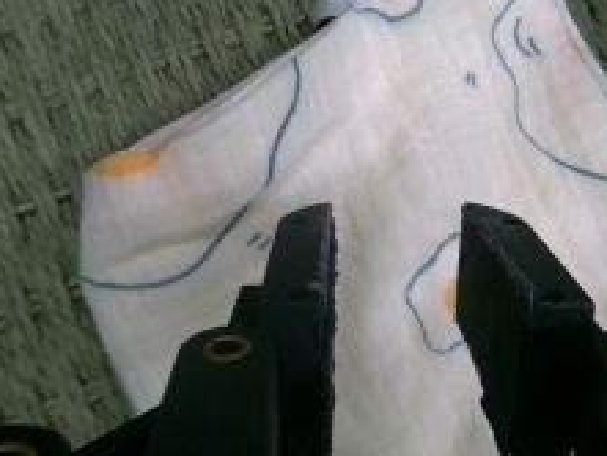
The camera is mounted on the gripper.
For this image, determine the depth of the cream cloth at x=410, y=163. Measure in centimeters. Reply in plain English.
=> The cream cloth at x=410, y=163 has a depth from the camera of 15.2 cm.
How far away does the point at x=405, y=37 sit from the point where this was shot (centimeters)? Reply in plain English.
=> In camera coordinates, the point at x=405, y=37 has a depth of 15.1 cm.
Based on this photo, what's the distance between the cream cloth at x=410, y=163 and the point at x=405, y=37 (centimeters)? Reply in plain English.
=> The actual distance between the cream cloth at x=410, y=163 and the point at x=405, y=37 is close to 3.3 cm.
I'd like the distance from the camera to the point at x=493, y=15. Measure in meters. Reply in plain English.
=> The range from the camera to the point at x=493, y=15 is 0.153 m.
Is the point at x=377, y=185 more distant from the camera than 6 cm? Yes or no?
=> Yes
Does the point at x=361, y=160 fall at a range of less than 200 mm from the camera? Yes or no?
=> Yes
